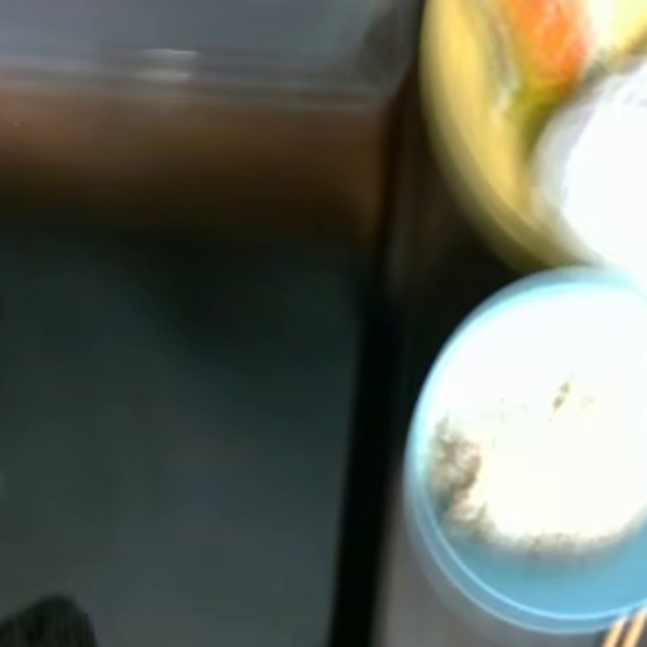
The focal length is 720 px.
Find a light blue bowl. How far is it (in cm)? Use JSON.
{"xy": [559, 596], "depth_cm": 27.8}
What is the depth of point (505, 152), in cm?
29.1
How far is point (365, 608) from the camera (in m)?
0.28
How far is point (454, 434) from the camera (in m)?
0.29
